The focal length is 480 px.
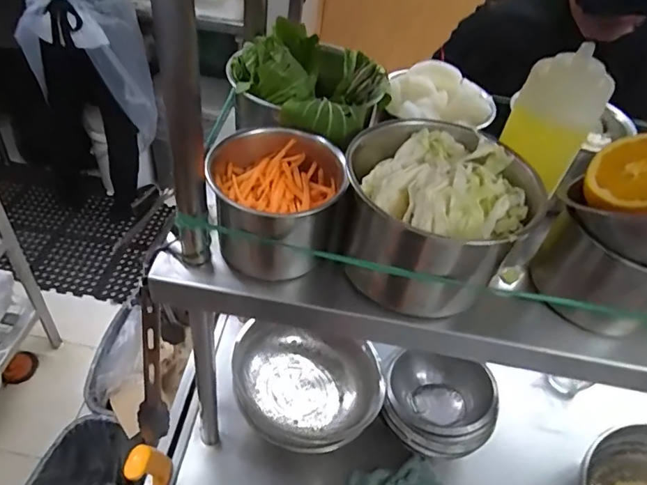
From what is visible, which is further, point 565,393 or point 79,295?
point 79,295

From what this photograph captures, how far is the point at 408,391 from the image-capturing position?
0.742m

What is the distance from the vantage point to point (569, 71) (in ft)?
1.290

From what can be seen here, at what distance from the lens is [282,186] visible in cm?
42.8

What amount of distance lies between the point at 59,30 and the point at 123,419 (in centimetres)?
110.0

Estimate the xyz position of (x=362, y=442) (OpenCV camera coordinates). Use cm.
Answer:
(6.1, 32.2, 78.3)

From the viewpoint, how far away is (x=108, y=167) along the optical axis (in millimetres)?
1898

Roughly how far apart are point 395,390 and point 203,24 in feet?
4.162

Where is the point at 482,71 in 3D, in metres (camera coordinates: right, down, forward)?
(0.312, -0.337, 0.977)

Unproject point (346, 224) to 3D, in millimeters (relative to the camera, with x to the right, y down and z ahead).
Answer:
(19, -16, 421)

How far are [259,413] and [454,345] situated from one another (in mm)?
346

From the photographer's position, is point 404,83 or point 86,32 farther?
point 86,32

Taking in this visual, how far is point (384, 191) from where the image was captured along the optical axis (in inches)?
16.66

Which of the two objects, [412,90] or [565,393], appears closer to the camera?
[412,90]

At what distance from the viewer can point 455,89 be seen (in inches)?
19.40

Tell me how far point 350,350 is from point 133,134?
137.6 cm

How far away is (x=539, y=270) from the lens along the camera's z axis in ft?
1.514

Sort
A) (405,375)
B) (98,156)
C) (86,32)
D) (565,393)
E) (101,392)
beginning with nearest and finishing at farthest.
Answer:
(405,375) → (565,393) → (101,392) → (86,32) → (98,156)

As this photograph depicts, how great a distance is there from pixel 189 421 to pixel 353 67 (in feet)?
1.802

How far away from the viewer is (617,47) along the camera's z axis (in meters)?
0.827

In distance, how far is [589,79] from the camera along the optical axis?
1.281 ft

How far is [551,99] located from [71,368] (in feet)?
5.429

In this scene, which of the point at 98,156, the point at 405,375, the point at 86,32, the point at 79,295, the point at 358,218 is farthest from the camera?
the point at 98,156
